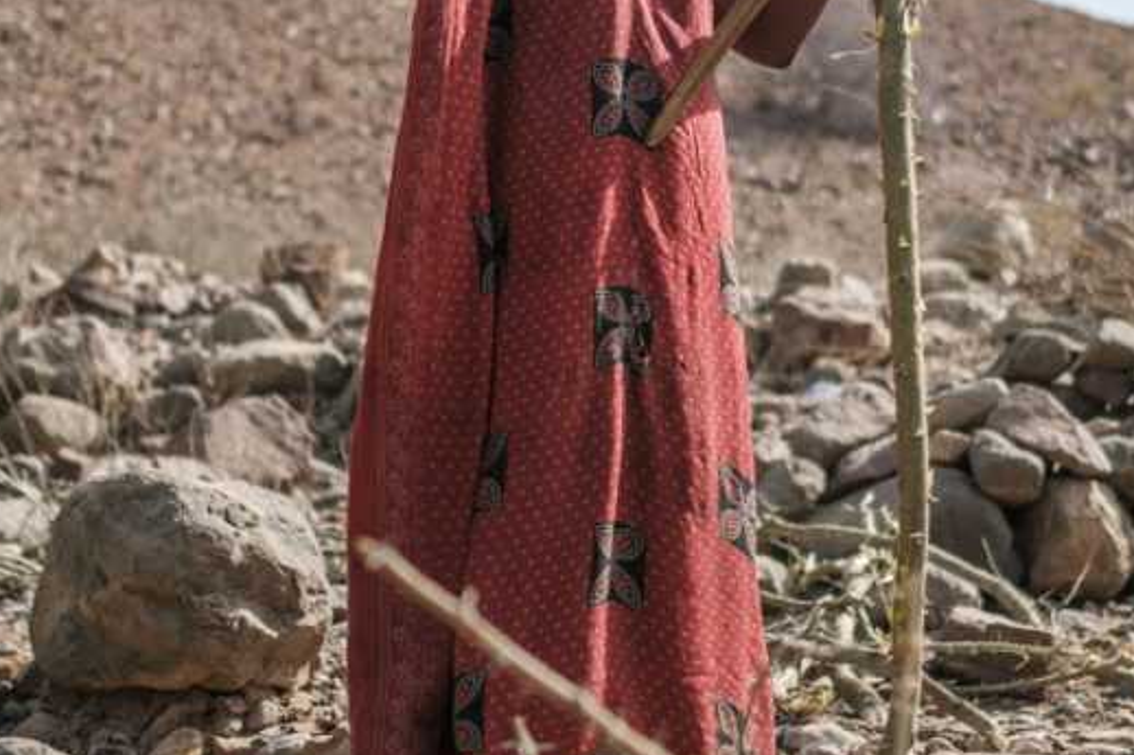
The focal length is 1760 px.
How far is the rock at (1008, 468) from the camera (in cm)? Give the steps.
Endpoints: (967, 451), (1043, 492)
Actual size ≈ 21.1 cm
Apparent size = √((1043 − 967)² + (492 − 451)²) = 86 px
Depth = focal length × actual size / apparent size = 1760 × 21.1 / 86 = 431.8 cm
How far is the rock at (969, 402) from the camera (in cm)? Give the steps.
Endpoints: (929, 414), (1006, 396)
Actual size ≈ 20.7 cm
Apparent size = √((1006 − 929)² + (414 − 396)²) = 79 px
Depth = focal length × actual size / apparent size = 1760 × 20.7 / 79 = 461.2 cm
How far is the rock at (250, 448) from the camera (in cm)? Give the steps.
Endpoints: (184, 441), (315, 441)
Actual size ≈ 38.0 cm
Apparent size = 315 − 184 = 131 px
Depth = focal length × actual size / apparent size = 1760 × 38.0 / 131 = 510.5 cm
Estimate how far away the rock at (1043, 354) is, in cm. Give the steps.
Endpoints: (999, 354), (1079, 361)
Actual size ≈ 24.7 cm
Apparent size = √((1079 − 999)² + (361 − 354)²) = 80 px
Depth = focal length × actual size / apparent size = 1760 × 24.7 / 80 = 543.4 cm
